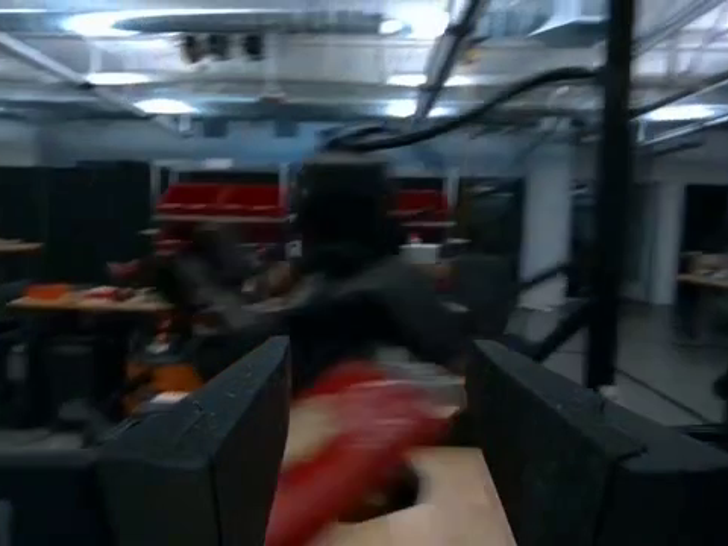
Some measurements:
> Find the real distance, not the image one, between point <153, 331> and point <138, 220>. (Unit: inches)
55.4
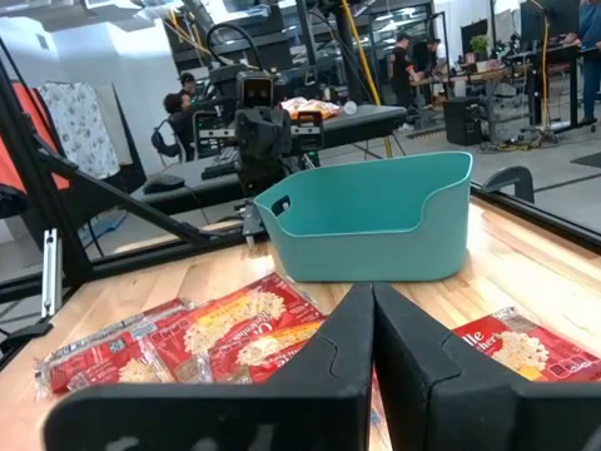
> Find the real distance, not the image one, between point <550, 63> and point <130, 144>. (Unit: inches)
190.6
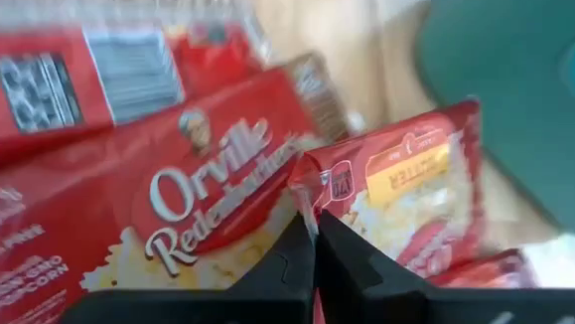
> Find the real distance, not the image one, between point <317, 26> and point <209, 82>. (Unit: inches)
3.9
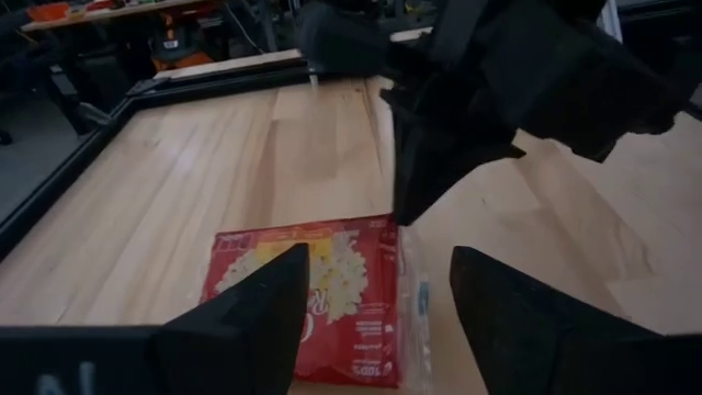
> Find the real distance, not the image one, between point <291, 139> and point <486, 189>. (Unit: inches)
9.6
